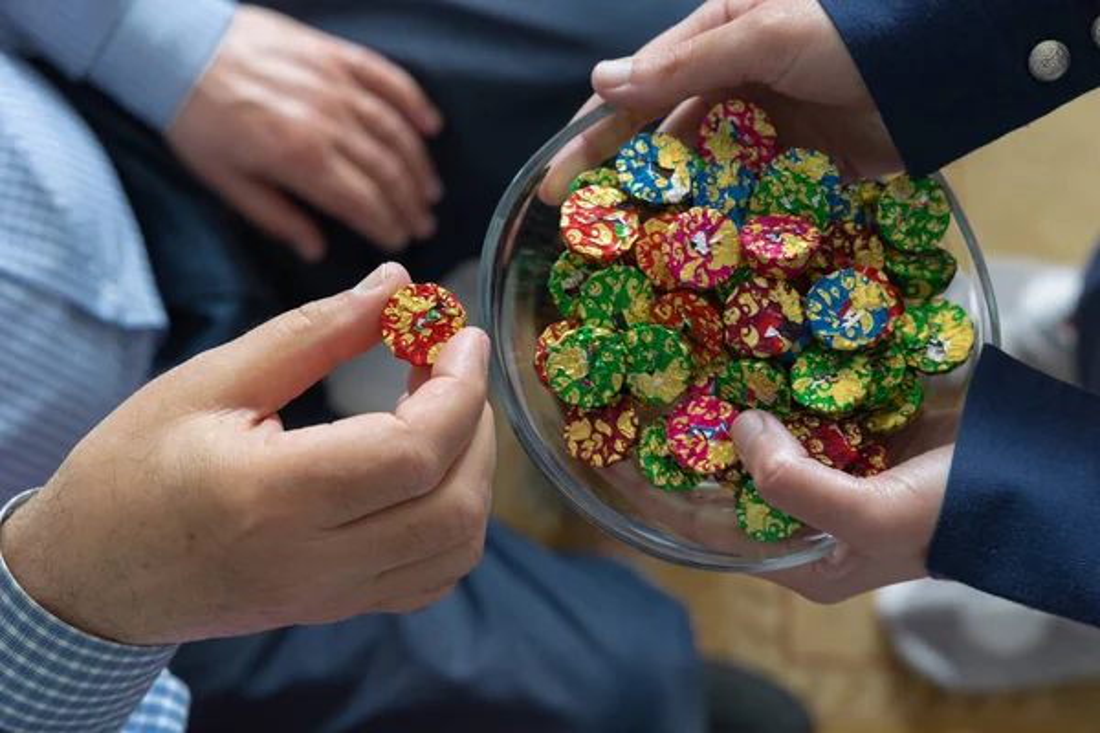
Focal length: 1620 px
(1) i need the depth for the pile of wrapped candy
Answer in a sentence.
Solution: The photo places the pile of wrapped candy at a depth of 21.6 inches.
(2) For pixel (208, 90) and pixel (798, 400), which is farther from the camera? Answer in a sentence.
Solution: Between pixel (208, 90) and pixel (798, 400), the object deeper in the scene is pixel (208, 90).
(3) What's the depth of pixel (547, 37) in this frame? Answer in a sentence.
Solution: Relative to the camera, pixel (547, 37) sits at a depth of 25.1 inches.
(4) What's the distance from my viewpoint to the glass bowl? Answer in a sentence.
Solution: The distance from the camera to the glass bowl is 22.2 inches.
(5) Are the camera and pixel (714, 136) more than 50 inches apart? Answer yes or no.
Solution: no
